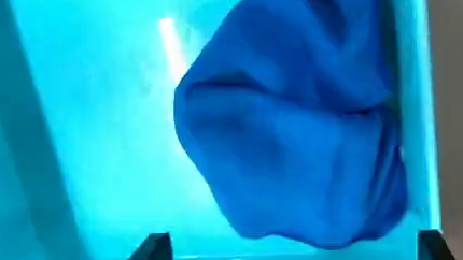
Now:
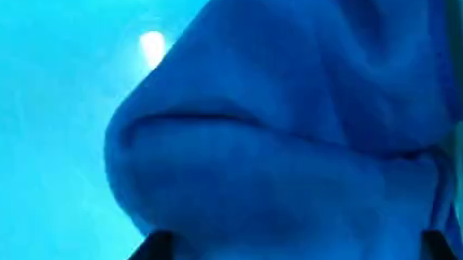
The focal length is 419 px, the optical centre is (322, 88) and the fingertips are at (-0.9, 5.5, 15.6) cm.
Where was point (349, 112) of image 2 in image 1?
[322, 83]
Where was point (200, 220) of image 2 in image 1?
[230, 155]
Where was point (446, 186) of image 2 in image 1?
[390, 134]
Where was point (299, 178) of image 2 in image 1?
[291, 126]
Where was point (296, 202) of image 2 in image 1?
[289, 141]
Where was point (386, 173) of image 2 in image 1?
[347, 124]
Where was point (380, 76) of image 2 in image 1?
[344, 61]
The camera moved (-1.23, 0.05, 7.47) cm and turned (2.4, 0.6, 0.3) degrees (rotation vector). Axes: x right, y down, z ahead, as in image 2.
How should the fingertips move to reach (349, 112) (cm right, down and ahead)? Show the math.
Same point in image 1: (322, 83)
Lens distortion: small
Corrected for the turn = (322, 83) rotated by (-2.4, -0.6, -0.3) degrees = (318, 101)
Shift in x = 318 - 349 = -31 px
Pixels from centre = 318 - 322 = -4 px
Depth = (focal length * move right - pixels from centre * move ahead) / shift = (419 * (-1.23) - (-4) * 7.47) / (-31) = (-515.37 - (-29.88)) / (-31) = -485.49 / (-31) = 15.7 cm
Right of the camera = (x - centre x) * depth / focal length = (349 - 322) * 15.7 / 419 = 1.0 cm
Down from the camera = (y - centre y) * depth / focal length = (112 - 88) * 15.7 / 419 = 0.9 cm
From the fingertips = (right, down, depth) - fingertips = (1.0, 0.9, 15.7) - (-0.9, 5.5, 15.6) = (1.9, -4.6, 0.1) cm
Would closing now pinch that exact spot? no
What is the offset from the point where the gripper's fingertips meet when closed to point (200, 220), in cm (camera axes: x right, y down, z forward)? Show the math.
Same point in image 1: (230, 155)
Lens distortion: small
Corrected for the turn = (230, 155) rotated by (-2.4, -0.6, -0.3) degrees = (225, 174)
Shift in y = 174 - 220 = -46 px
Pixels from centre = 174 - 88 = 86 px
Depth = (focal length * move down - pixels from centre * move ahead) / shift = (419 * 0.05 - 86 * 7.47) / (-46) = (20.95 - 642.42) / (-46) = -621.47 / (-46) = 13.5 cm
Right of the camera = (x - centre x) * depth / focal length = (200 - 322) * 13.5 / 419 = -3.9 cm
Down from the camera = (y - centre y) * depth / focal length = (220 - 88) * 13.5 / 419 = 4.3 cm
From the fingertips = (right, down, depth) - fingertips = (-3.9, 4.3, 13.5) - (-0.9, 5.5, 15.6) = (-3.0, -1.2, -2.1) cm
Would closing now pinch that exact spot? maybe
